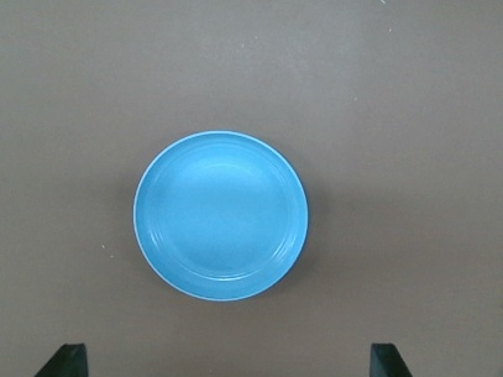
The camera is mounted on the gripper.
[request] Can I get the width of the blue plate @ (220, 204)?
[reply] roughly 0.197m
